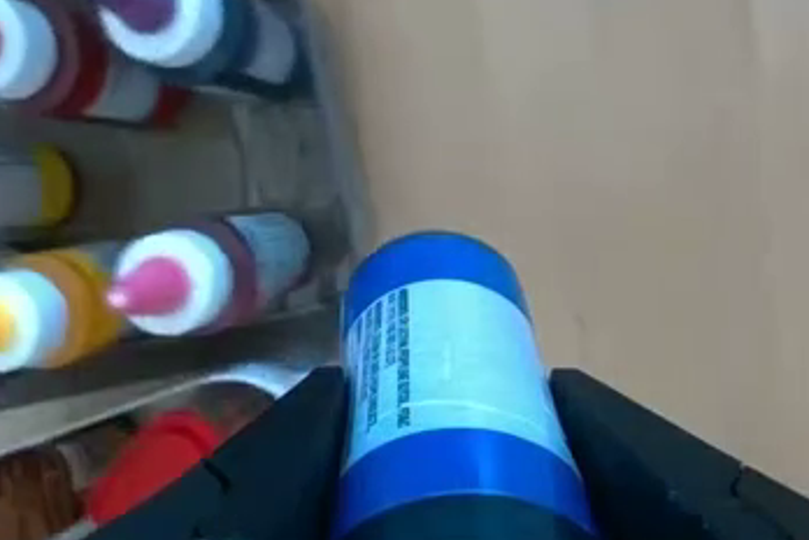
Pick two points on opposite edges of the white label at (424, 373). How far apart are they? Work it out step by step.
True size ≈ 2.6 cm
Edges: (347, 373), (545, 373)
Apparent size = 545 - 347 = 198 px
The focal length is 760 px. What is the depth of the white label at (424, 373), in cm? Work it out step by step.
Depth = focal length · true size / apparent size = 760 · 2.6 / 198 = 10.0 cm
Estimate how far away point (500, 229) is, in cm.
28.0
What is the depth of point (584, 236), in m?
0.276
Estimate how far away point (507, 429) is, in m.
0.083
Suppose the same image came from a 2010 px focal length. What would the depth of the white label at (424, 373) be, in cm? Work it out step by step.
Depth = focal length · true size / apparent size = 2010 · 2.6 / 198 = 26.4 cm
